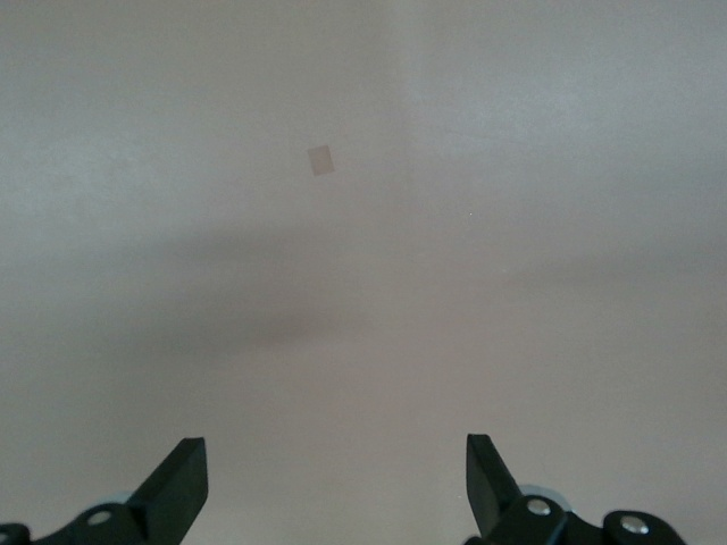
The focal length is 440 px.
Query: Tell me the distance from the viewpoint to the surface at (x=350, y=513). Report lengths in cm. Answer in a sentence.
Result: The camera sees the surface at (x=350, y=513) at a depth of 60.1 centimetres.
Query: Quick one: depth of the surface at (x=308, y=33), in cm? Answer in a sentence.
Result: The surface at (x=308, y=33) has a depth from the camera of 45.1 centimetres.
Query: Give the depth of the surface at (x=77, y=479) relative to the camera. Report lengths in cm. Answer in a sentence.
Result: The distance from the camera to the surface at (x=77, y=479) is 58.7 centimetres.
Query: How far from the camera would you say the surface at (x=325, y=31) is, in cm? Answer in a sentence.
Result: Seen from the camera, the surface at (x=325, y=31) lies at a depth of 45.0 centimetres.
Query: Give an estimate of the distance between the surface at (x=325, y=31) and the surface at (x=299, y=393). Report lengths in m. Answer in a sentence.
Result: distance from the surface at (x=325, y=31) to the surface at (x=299, y=393) is roughly 0.416 metres
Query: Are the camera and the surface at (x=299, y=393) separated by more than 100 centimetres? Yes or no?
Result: no
